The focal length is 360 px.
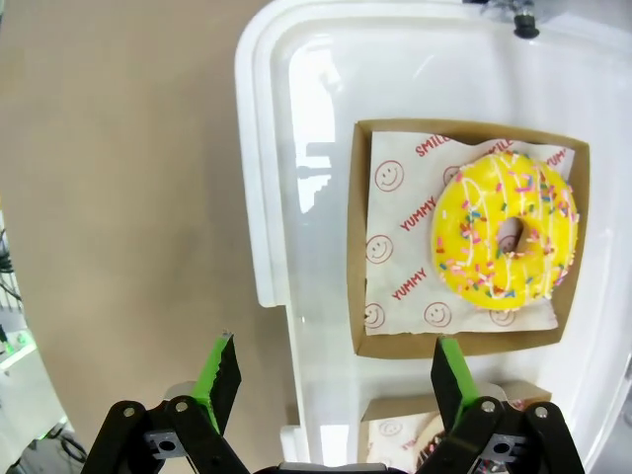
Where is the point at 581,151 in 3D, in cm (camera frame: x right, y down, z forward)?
(15.7, -5.6, 16.6)

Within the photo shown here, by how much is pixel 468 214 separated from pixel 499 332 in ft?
0.28

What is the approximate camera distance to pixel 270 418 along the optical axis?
0.859ft

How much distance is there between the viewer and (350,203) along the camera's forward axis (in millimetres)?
188

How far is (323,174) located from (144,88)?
0.437 feet

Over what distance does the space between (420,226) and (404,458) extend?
0.20 meters

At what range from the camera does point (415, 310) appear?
22.2cm

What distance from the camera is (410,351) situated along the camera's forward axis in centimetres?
20.1

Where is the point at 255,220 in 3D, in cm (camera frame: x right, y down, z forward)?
(-3.3, -1.3, 19.2)

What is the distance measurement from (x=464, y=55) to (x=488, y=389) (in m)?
0.18

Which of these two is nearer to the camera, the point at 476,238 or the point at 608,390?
the point at 476,238

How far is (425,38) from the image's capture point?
0.18 m

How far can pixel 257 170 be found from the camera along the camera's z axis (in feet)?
0.61

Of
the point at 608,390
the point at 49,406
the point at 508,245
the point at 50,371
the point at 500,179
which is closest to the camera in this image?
the point at 500,179

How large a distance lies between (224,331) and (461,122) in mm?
202

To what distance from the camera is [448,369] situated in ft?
0.37

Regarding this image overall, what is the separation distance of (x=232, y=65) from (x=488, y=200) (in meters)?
0.17

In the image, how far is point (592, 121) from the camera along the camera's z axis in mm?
182

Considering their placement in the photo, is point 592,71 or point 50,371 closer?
point 592,71

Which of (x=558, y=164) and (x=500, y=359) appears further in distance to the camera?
(x=500, y=359)

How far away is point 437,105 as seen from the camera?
0.19m

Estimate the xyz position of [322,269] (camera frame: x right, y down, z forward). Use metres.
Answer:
(0.003, 0.014, 0.219)

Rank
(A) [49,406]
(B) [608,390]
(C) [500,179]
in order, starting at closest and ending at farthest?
1. (C) [500,179]
2. (B) [608,390]
3. (A) [49,406]
